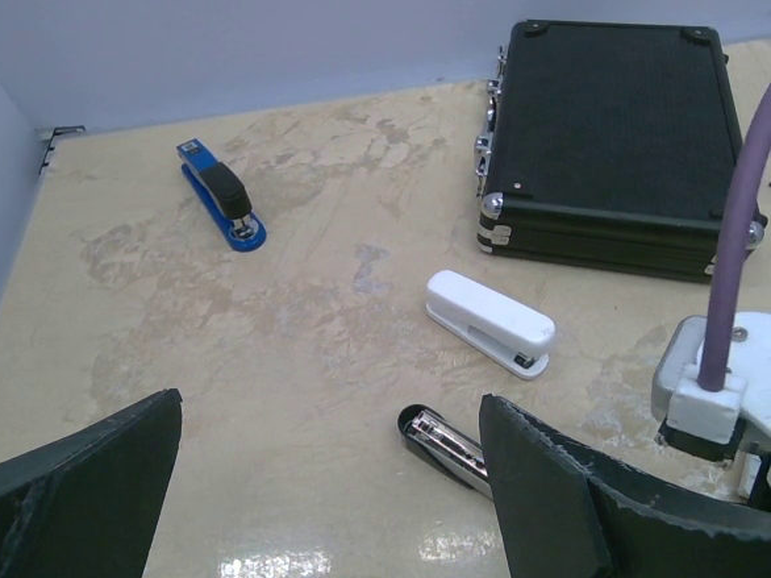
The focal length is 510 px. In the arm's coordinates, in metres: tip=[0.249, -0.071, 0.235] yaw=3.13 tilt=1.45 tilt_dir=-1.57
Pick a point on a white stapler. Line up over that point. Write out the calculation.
White stapler: at (500, 327)
Going straight down, the gripper lands at: (381, 552)
Gap right in the picture: about 0.092 m
Gap up in the picture: about 0.138 m
Picture right, in the arm's axes = (cos(yaw), sin(yaw)) = (cos(3.13), sin(3.13)) = (-1.000, 0.012)
Picture up, in the arm's axes = (-sin(yaw), cos(yaw)) = (-0.012, -1.000)
Move = gap right * picture right + gap up * picture up = 0.092 * (-1.000, 0.012) + 0.138 * (-0.012, -1.000) = (-0.094, -0.137) m
Target = tip + move = (0.249, -0.071) + (-0.094, -0.137) = (0.155, -0.208) m
Distance to move = sqrt((-0.094)^2 + (-0.137)^2) = 0.166 m
Lined up already (within 0.02 m)? 0.166 >= 0.02, so no
